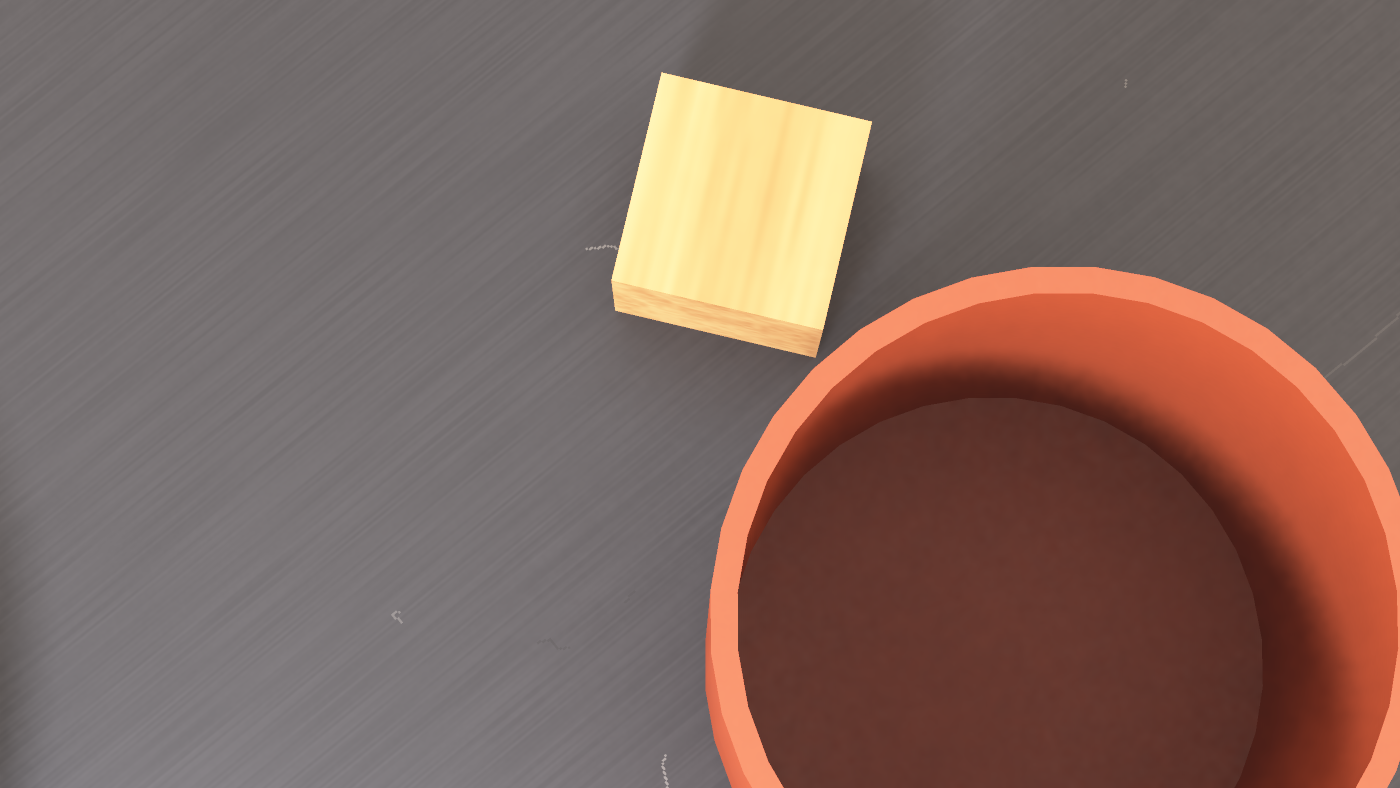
Report the point-to-point distance between the surface at (59,770) and the surface at (1377,772). (Unit: m) Tell me briefly.
=> Around 0.192 meters.
the depth at the block near (739,214) (m)? Answer in a sentence.
=> It's 0.507 meters away.
Camera distance of the surface at (1296,733) (m)? Tell me briefly.
=> About 0.486 meters from the camera.
Distance from the block near (739,214) to the surface at (1109,705) (m)? Tell me briefly.
=> ~0.085 meters
Looking at this photo, what's the depth of the surface at (59,770) (m)? Tell me briefly.
=> Estimated at 0.526 meters.
I'm wondering how far the surface at (1296,733) is from the surface at (535,34). (Unit: m) Tell me briefly.
=> Close to 0.145 meters.
